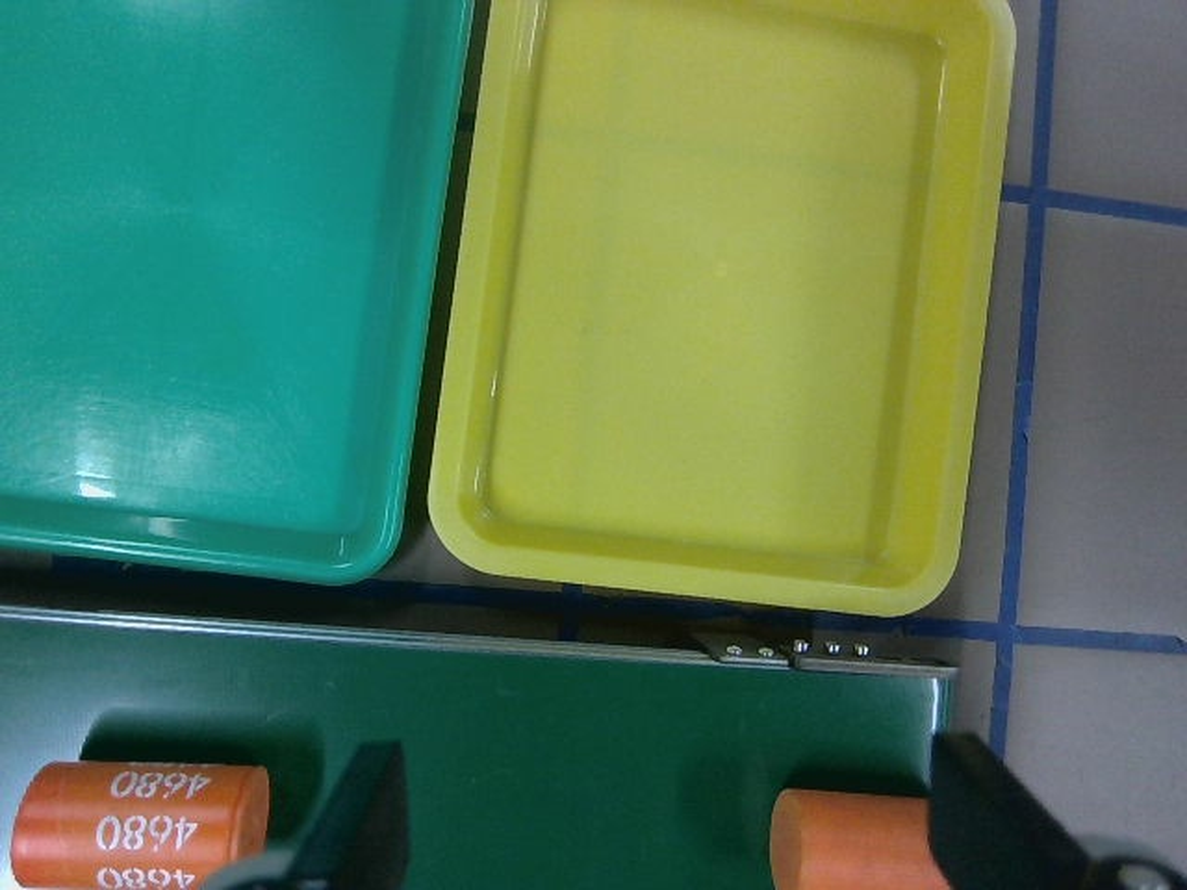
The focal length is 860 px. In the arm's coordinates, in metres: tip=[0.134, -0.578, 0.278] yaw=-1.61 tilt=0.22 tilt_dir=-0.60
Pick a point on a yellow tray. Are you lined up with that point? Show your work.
Yellow tray: pixel (718, 323)
Spot straight below the gripper: (558, 601)
Offset right in the picture ≈ 0.085 m
Offset up in the picture ≈ 0.141 m
Picture right, in the arm's axes = (cos(yaw), sin(yaw)) = (cos(-1.61), sin(-1.61)) = (-0.039, -0.999)
Picture up, in the arm's axes = (-sin(yaw), cos(yaw)) = (0.999, -0.039)
Move = offset right · picture right + offset up · picture up = 0.085 · (-0.039, -0.999) + 0.141 · (0.999, -0.039) = (0.138, -0.090) m
Goal = tip + move = (0.134, -0.578) + (0.138, -0.090) = (0.272, -0.668) m
Length of the move = √(0.138² + (-0.090)²) = 0.165 m
Lined up (within 0.02 m)? 0.165 ≥ 0.02, so no
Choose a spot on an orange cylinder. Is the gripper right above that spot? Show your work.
Orange cylinder: pixel (104, 826)
Spot straight below the gripper: (558, 601)
Offset right in the picture ≈ -0.181 m
Offset up in the picture ≈ -0.071 m
Picture right, in the arm's axes = (cos(yaw), sin(yaw)) = (cos(-1.61), sin(-1.61)) = (-0.039, -0.999)
Picture up, in the arm's axes = (-sin(yaw), cos(yaw)) = (0.999, -0.039)
Move = offset right · picture right + offset up · picture up = -0.181 · (-0.039, -0.999) + (-0.071) · (0.999, -0.039) = (-0.064, 0.184) m
Goal = tip + move = (0.134, -0.578) + (-0.064, 0.184) = (0.070, -0.394) m
Length of the move = √((-0.064)² + 0.184²) = 0.195 m
Lined up (within 0.02 m)? 0.195 ≥ 0.02, so no
